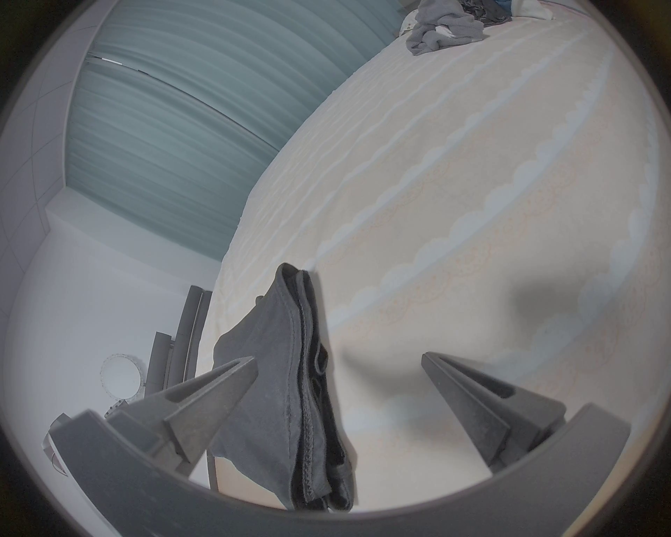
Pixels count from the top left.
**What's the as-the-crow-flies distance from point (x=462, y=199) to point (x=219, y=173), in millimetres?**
It comes to 1846 millimetres.

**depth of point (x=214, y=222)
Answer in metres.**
1.72 metres, roughly.

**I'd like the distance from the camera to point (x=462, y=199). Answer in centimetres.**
It's about 10 centimetres away.

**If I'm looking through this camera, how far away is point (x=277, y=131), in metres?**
Depth: 1.16 metres.

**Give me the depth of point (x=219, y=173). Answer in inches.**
Its depth is about 52 inches.

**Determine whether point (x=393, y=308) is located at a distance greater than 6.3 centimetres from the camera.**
yes

